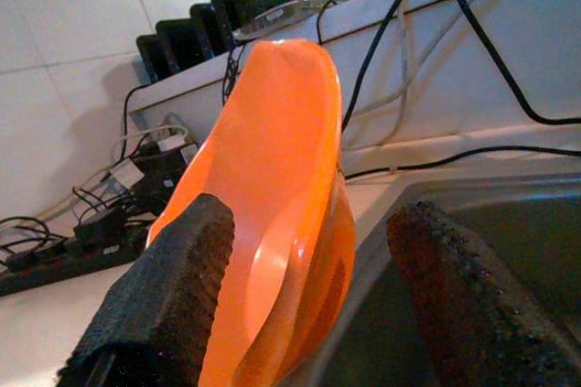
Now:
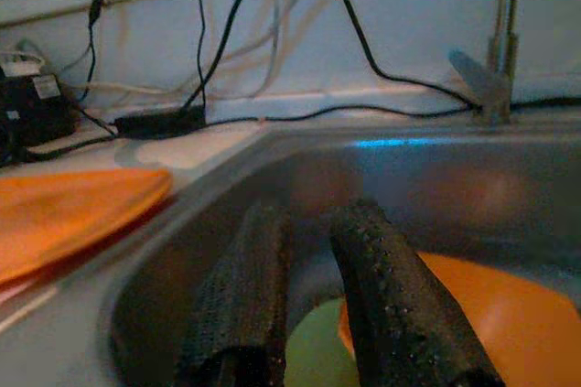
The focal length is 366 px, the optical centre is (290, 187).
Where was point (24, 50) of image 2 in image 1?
[170, 123]
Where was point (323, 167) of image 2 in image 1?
[475, 225]
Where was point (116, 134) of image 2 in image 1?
hidden
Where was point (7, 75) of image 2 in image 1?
[162, 150]
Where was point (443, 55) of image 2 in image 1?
out of view
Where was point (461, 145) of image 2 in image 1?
out of view
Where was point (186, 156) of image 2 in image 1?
hidden
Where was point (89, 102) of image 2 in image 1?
hidden
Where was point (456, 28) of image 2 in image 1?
out of view
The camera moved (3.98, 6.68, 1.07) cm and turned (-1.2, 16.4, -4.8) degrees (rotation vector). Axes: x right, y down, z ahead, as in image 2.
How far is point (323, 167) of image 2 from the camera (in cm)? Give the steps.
In image 1: (475, 225)
Lens distortion: small
Corrected for the turn = (475, 225) rotated by (1.2, -16.4, 4.8) degrees = (354, 224)
Parallax in y = 224 − 167 = 57 px
Pixels from centre = 224 − 187 = 37 px
Depth = (focal length × move down − pixels from centre × move ahead) ÷ parallax = (366 × 6.68 − 37 × 1.07) ÷ 57 = (2444.88 − 39.59) ÷ 57 = 2405.29 ÷ 57 = 42.2 cm
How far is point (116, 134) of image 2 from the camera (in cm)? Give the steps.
In image 1: hidden, so can't triangulate
Depth by eye ≈ 58.6 cm
